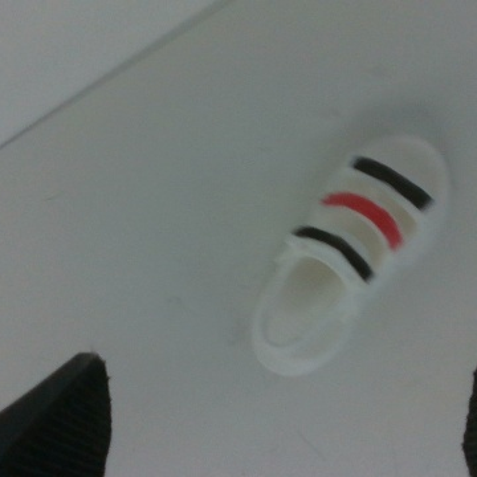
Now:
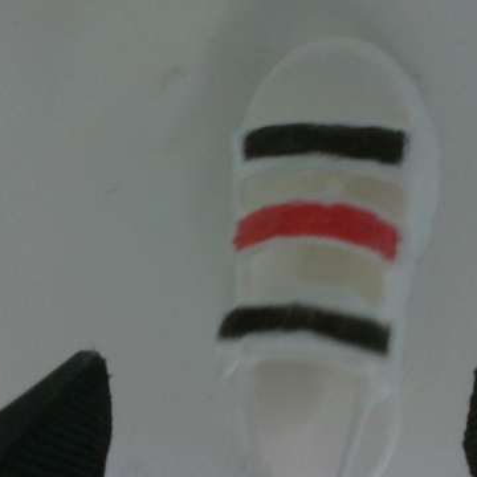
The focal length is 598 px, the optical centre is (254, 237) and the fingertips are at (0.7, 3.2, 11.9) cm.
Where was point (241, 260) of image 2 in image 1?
[320, 208]
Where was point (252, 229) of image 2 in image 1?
[335, 197]
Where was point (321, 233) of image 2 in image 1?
[368, 217]
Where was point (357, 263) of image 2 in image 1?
[374, 238]
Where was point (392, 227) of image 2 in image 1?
[401, 236]
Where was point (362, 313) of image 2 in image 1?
[367, 260]
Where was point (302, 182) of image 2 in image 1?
[371, 192]
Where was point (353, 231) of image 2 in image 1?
[382, 224]
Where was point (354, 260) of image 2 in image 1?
[374, 236]
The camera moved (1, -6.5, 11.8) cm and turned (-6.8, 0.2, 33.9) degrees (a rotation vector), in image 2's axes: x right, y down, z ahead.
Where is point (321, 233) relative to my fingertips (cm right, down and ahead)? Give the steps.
Same point in image 1: (368, 217)
Lens distortion: small
Corrected for the turn = (368, 217) rotated by (6.8, -0.2, -33.9) degrees = (316, 88)
Shift in y = 88 − 233 = -145 px
Pixels from centre = 88 − 237 = -149 px
Depth = (focal length × move down − pixels from centre × move ahead) / shift = (598 × (-6.5) − (-149) × 11.8) / (-145) = (-3887 − (-1758.2)) / (-145) = -2128.8 / (-145) = 14.7 cm
Right of the camera = (x − centre x) × depth / focal length = (321 − 254) × 14.7 / 598 = 1.6 cm
Down from the camera = (y − centre y) × depth / focal length = (233 − 237) × 14.7 / 598 = -0.1 cm
From the fingertips = (right, down, depth) − fingertips = (1.6, -0.1, 14.7) − (0.7, 3.2, 11.9) = (0.9, -3.3, 2.8) cm
Is that point where the fingertips would close? no
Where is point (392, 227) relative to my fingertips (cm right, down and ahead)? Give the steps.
Same point in image 1: (401, 236)
Lens distortion: small
Corrected for the turn = (401, 236) rotated by (6.8, -0.2, -33.9) degrees = (355, 86)
Shift in y = 86 − 227 = -141 px
Pixels from centre = 86 − 237 = -151 px
Depth = (focal length × move down − pixels from centre × move ahead) / shift = (598 × (-6.5) − (-151) × 11.8) / (-141) = (-3887 − (-1781.8)) / (-141) = -2105.2 / (-141) = 14.9 cm
Right of the camera = (x − centre x) × depth / focal length = (392 − 254) × 14.9 / 598 = 3.4 cm
Down from the camera = (y − centre y) × depth / focal length = (227 − 237) × 14.9 / 598 = -0.2 cm
From the fingertips = (right, down, depth) − fingertips = (3.4, -0.2, 14.9) − (0.7, 3.2, 11.9) = (2.7, -3.4, 3.0) cm
Is that point where the fingertips would close? no
